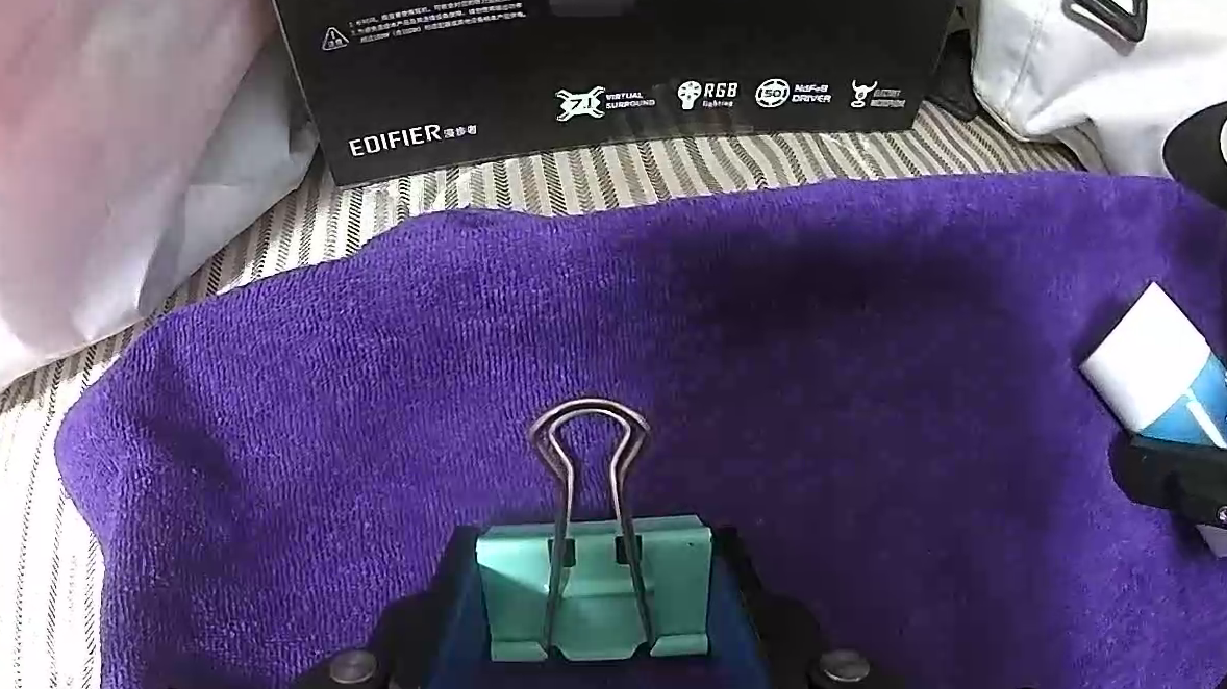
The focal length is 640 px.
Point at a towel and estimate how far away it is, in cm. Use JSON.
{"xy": [851, 371], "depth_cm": 14.6}
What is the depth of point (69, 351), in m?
0.138
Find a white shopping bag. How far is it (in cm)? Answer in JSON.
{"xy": [81, 108], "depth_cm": 9.8}
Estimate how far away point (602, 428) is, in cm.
13.7
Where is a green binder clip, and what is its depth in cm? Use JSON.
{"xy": [619, 587], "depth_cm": 10.8}
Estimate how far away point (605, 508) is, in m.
0.128
